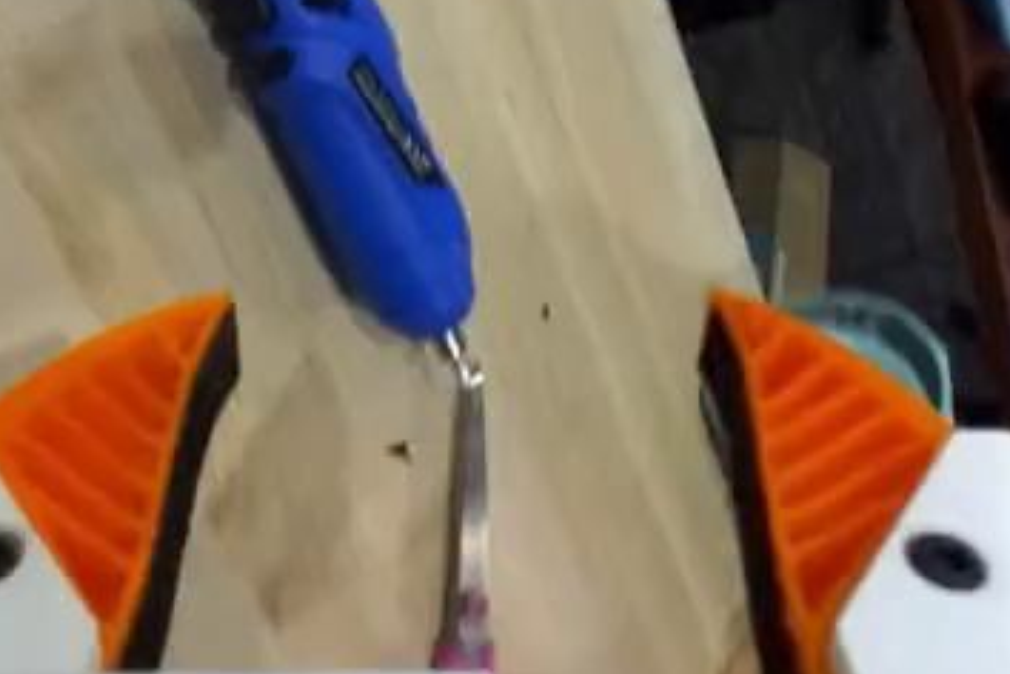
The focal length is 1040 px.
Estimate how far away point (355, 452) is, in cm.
24.3
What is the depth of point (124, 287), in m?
0.192
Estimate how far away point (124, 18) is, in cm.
17.5
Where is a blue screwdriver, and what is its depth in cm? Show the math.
Location: (326, 64)
Edge pixels: (235, 78), (380, 13)
Span in the image = sqrt((380 - 235)**2 + (78 - 13)**2) = 159 px
True span ~ 3.0 cm
Distance from the camera = focal length * true span / span in the image = 1040 * 3.0 / 159 = 19.6 cm
